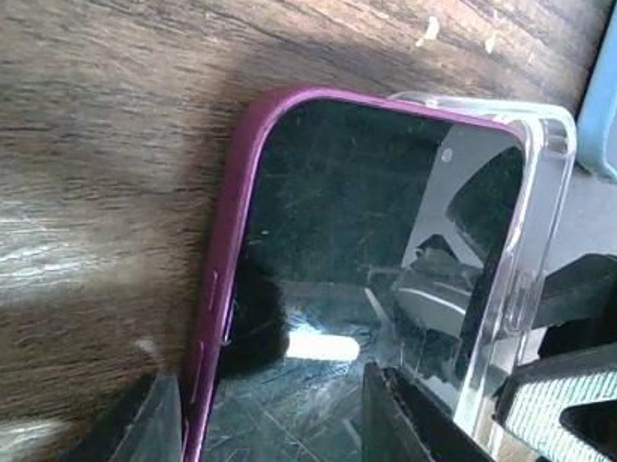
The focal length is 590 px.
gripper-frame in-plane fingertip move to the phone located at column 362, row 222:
0.02 m to the right; 0.02 m up
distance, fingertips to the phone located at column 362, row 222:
0.04 m
